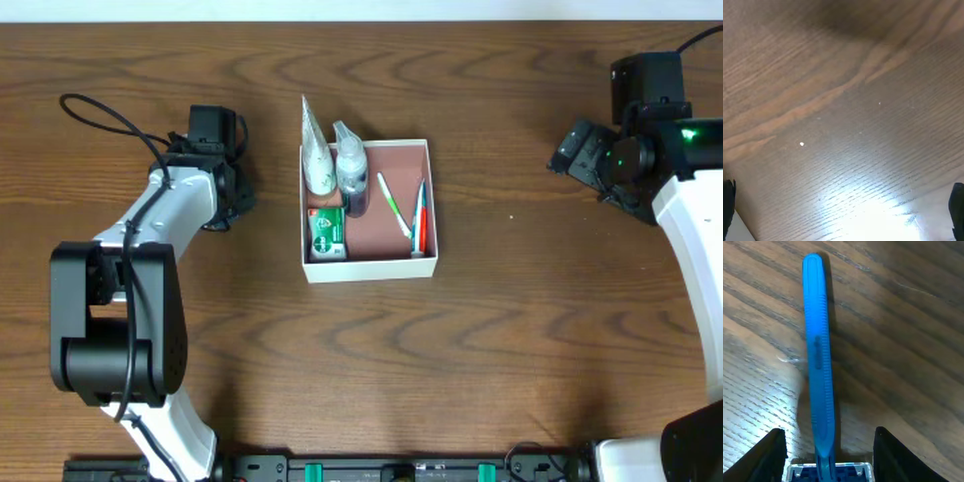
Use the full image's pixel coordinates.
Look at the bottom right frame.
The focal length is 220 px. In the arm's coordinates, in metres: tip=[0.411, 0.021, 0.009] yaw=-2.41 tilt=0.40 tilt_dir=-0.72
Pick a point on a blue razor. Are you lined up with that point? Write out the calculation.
Blue razor: at (818, 355)
Where the gripper would land: (821, 438)
Gap right in the image: about -0.003 m
Gap up in the image: about 0.036 m
Image right, in the arm's axes = (cos(yaw), sin(yaw)) = (cos(-2.41), sin(-2.41)) = (-0.744, -0.668)
Image up, in the arm's axes = (-sin(yaw), cos(yaw)) = (0.668, -0.744)
Move = gap right * image right + gap up * image up = -0.003 * (-0.744, -0.668) + 0.036 * (0.668, -0.744) = (0.026, -0.025) m
New position = tip + move = (0.411, 0.021) + (0.026, -0.025) = (0.437, -0.004) m
Length of the move = sqrt(0.026^2 + (-0.025)^2) = 0.036 m
Lined up (within 0.02 m)? 0.036 >= 0.02, so no
